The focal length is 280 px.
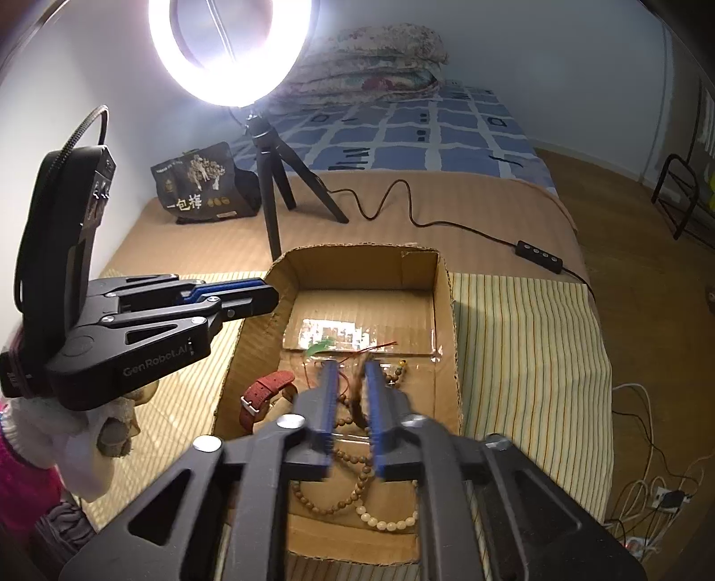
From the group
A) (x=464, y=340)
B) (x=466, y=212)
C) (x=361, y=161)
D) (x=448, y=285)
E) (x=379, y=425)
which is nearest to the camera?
(x=379, y=425)

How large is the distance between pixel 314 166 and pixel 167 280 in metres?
0.48

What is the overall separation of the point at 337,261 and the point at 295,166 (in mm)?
153

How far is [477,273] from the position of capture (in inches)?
11.84

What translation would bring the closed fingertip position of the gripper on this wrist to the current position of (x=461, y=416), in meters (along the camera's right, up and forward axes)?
(0.069, -0.040, 0.025)

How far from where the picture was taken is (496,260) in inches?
12.10

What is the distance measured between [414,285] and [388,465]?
0.23 metres

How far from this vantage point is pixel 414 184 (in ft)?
1.40

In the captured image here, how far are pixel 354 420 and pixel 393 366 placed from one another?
2.41 inches

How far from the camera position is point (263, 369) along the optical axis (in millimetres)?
248

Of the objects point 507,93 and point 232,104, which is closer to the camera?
point 232,104

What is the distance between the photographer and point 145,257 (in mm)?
461

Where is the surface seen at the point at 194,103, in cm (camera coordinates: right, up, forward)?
(-52.8, 65.1, 63.7)

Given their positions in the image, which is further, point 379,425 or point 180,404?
point 180,404

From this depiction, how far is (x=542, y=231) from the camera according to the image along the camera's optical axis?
325mm

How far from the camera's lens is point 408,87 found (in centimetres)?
75.9

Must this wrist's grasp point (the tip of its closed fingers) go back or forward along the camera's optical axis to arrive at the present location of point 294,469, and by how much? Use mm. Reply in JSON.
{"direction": "back", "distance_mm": 65}

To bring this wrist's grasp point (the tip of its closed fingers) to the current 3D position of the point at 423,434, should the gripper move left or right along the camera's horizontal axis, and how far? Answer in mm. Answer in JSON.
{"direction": "right", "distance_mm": 20}

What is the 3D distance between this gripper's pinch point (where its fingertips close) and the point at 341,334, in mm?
146

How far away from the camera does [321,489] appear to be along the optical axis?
0.19 meters

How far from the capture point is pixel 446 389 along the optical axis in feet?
0.63

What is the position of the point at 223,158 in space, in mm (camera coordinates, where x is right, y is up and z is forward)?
(-209, 225, 371)

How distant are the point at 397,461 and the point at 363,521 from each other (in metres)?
0.17

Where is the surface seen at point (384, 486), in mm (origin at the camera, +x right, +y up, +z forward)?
(26, -152, 182)

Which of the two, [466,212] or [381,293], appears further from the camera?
[466,212]

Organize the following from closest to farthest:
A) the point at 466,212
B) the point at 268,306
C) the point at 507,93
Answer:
the point at 268,306 < the point at 466,212 < the point at 507,93

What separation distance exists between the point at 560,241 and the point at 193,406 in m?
0.53
